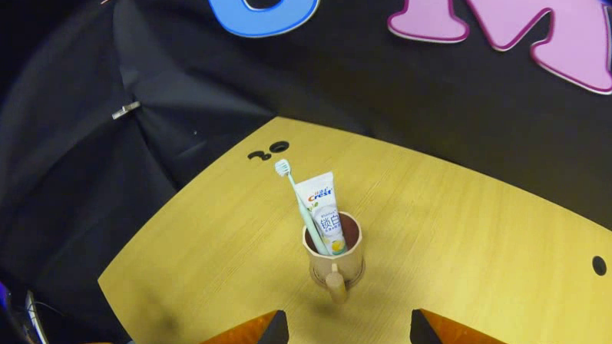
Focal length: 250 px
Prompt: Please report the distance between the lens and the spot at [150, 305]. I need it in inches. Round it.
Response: The spot at [150, 305] lies at roughly 15in from the camera.

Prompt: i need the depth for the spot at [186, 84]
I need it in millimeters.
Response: Seen from the camera, the spot at [186, 84] lies at a depth of 699mm.

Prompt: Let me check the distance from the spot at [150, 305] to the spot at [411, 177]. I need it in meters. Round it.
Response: A straight line from the spot at [150, 305] to the spot at [411, 177] would be 0.66m long.

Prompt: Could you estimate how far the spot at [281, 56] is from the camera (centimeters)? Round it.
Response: From the lens, the spot at [281, 56] is about 50cm away.

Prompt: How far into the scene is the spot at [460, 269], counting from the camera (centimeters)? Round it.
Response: The spot at [460, 269] appears at a camera distance of 32cm.

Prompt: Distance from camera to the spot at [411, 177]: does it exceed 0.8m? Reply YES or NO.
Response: NO

